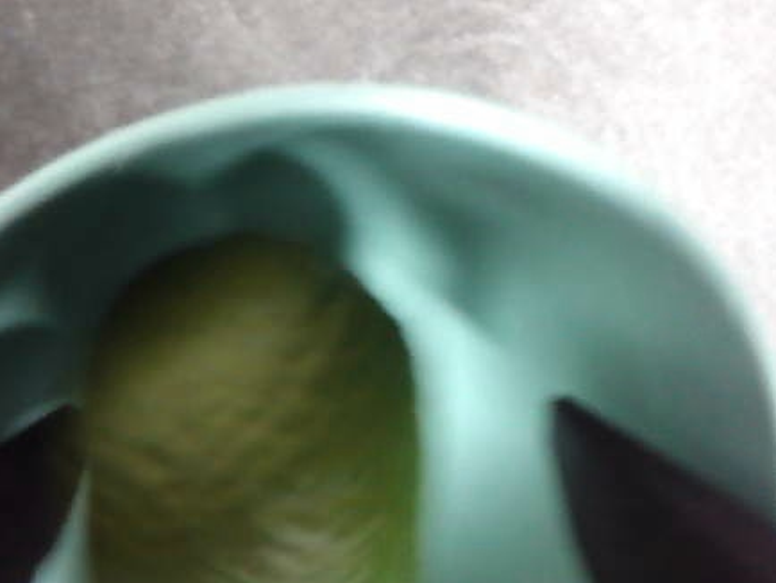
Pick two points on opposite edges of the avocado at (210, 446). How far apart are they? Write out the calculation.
Actual size ≈ 4.5 cm
Opposite edges: (79, 446), (417, 446)
Size in the image = 417 - 79 = 338 px
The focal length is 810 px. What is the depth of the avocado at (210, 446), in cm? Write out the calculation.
Depth = focal length * actual size / size in the image = 810 * 4.5 / 338 = 10.8 cm
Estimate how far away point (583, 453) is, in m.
0.107
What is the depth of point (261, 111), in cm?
13.5
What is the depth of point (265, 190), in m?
0.130
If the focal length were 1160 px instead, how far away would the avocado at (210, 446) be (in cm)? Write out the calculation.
Depth = focal length * actual size / size in the image = 1160 * 4.5 / 338 = 15.4 cm
